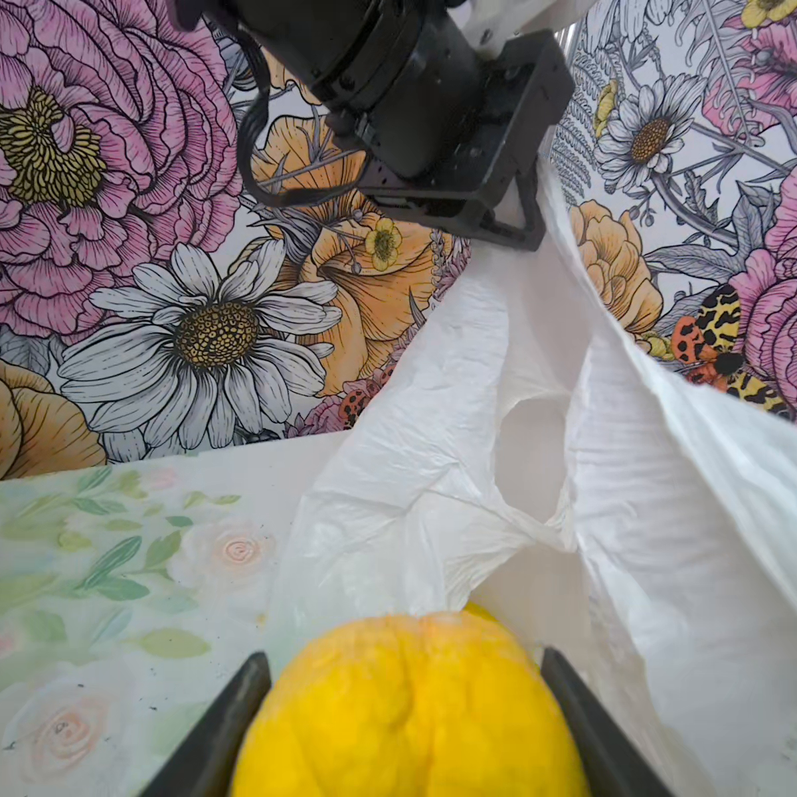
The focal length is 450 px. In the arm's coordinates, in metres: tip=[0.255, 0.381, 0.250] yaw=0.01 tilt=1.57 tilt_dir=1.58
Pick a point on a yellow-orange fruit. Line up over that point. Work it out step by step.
Yellow-orange fruit: at (408, 718)
Spot straight below the gripper: (400, 677)
Gap right in the image ~ -0.002 m
Gap up in the image ~ -0.019 m
Image right, in the arm's axes = (cos(yaw), sin(yaw)) = (cos(0.01), sin(0.01)) = (1.000, 0.010)
Image up, in the arm's axes = (-sin(yaw), cos(yaw)) = (-0.010, 1.000)
Move = gap right * image right + gap up * image up = -0.002 * (1.000, 0.010) + (-0.019) * (-0.010, 1.000) = (-0.002, -0.019) m
Goal = tip + move = (0.255, 0.381) + (-0.002, -0.019) = (0.253, 0.362) m
Distance to move = sqrt((-0.002)**2 + (-0.019)**2) = 0.019 m
Already lined up (within 0.02 m)? 0.019 < 0.02, so yes
